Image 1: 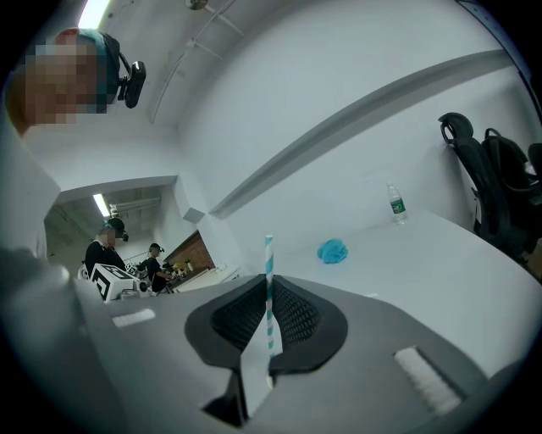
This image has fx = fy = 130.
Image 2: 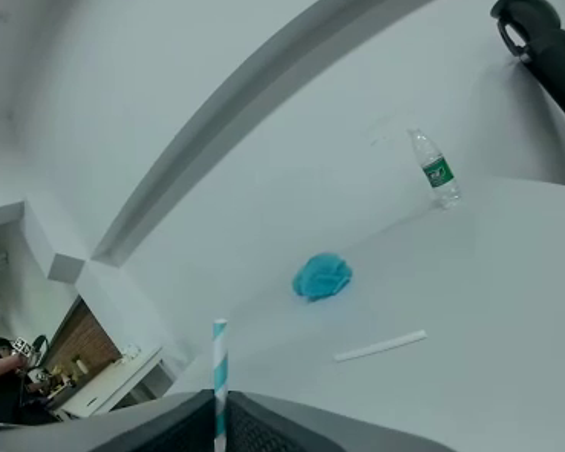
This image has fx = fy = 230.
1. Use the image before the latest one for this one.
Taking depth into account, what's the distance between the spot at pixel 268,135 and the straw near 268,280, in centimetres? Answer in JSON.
{"estimate_cm": 102.3}
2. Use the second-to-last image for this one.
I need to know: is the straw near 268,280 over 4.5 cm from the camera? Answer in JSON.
{"estimate": true}
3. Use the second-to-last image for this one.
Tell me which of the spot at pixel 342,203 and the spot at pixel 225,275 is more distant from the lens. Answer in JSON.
{"estimate": "spot at pixel 225,275"}
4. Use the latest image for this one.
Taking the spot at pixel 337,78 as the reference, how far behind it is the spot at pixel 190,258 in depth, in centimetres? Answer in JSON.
{"estimate_cm": 29.0}
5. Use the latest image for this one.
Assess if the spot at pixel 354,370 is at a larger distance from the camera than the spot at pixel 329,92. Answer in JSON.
{"estimate": false}
